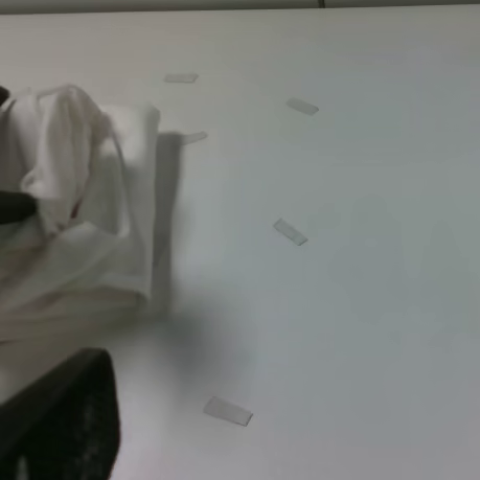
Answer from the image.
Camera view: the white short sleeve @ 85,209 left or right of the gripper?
For alignment with the white short sleeve @ 85,209, the direction of travel is left.
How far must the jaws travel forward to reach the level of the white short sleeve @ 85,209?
Counting only the direction the gripper points, the white short sleeve @ 85,209 is ahead of the jaw tips by 261 mm.
